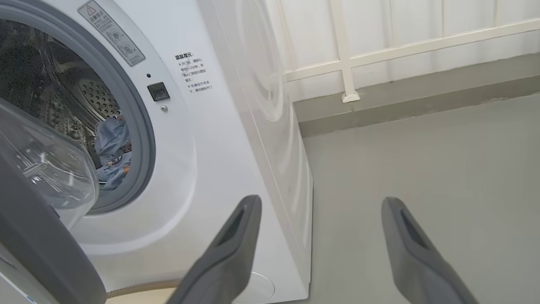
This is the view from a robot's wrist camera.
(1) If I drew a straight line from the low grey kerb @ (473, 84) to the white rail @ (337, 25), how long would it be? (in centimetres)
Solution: Approximately 53.0cm.
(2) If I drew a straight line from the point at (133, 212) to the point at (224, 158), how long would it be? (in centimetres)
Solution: Approximately 20.3cm.
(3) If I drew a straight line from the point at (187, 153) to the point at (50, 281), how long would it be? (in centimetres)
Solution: Approximately 22.5cm.
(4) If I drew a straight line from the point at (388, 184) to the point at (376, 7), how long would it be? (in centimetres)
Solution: Approximately 65.6cm.
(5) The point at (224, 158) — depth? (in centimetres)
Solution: Maybe 41.6cm.
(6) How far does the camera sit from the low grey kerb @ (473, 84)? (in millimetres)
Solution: Roughly 976mm from the viewpoint.
